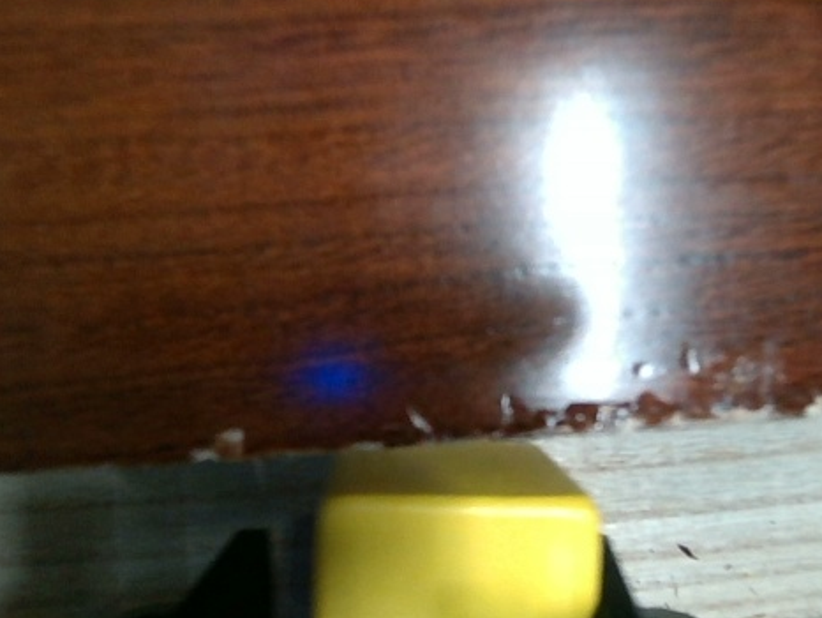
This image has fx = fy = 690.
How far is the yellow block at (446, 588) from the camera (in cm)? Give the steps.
True size ~ 4.7 cm
Endpoints: (316, 588), (598, 588)
Apparent size = 598 - 316 = 282 px
Distance from the camera = focal length * true size / apparent size = 690 * 4.7 / 282 = 11.5 cm
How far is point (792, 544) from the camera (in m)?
0.177
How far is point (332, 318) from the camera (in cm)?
7.7
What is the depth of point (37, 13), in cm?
7.2
